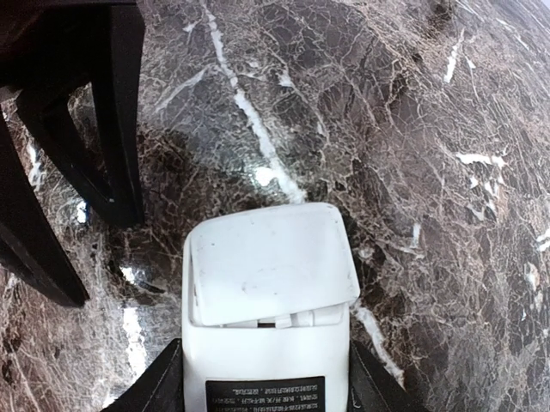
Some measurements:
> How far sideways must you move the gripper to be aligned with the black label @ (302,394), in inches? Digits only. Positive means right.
+0.4
